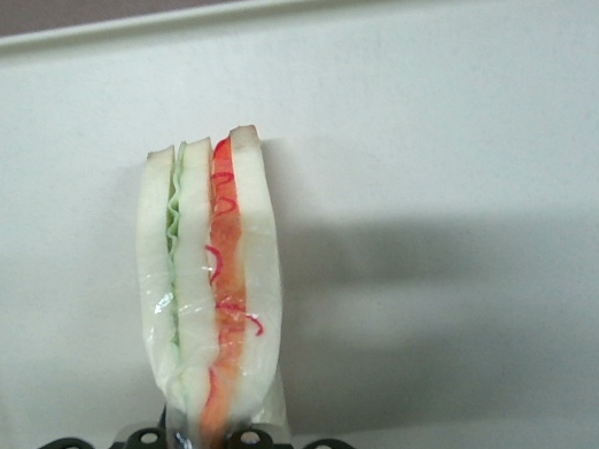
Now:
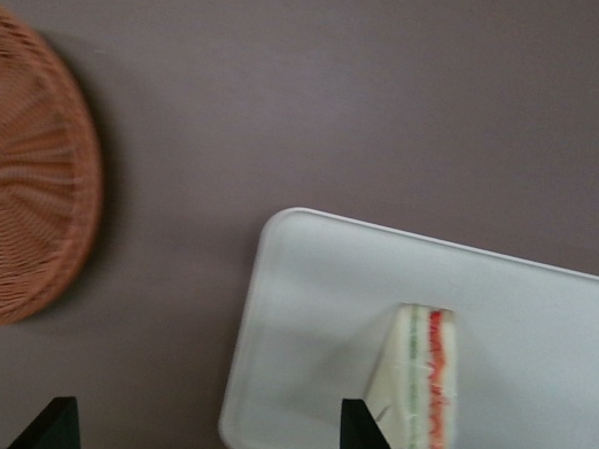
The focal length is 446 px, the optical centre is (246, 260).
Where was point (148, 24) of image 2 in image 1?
out of view
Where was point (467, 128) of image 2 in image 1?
out of view
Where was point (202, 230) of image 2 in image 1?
out of view
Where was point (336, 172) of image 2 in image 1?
out of view
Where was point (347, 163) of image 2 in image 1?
out of view
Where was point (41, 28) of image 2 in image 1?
out of view
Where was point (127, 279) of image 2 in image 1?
out of view
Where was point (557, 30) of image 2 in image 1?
out of view
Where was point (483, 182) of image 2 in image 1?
out of view
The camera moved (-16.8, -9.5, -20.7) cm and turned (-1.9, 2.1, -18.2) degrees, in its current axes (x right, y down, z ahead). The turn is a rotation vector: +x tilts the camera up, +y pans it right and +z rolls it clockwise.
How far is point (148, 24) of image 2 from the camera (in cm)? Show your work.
Match in image 1: out of view, so can't triangulate
Depth ≈ 39.1 cm
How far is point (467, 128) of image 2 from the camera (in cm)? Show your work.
Match in image 1: out of view, so can't triangulate
Depth ≈ 37.7 cm
